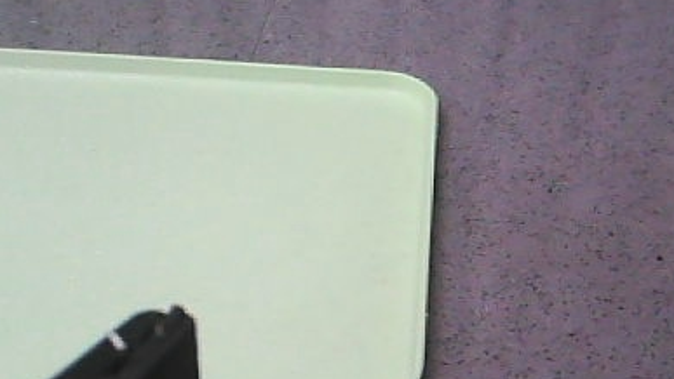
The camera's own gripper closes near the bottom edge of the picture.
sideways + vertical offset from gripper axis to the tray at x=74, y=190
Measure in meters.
0.189 m left, then 0.110 m down
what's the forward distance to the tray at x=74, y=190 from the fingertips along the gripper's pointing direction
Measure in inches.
Roughly 11.7 in
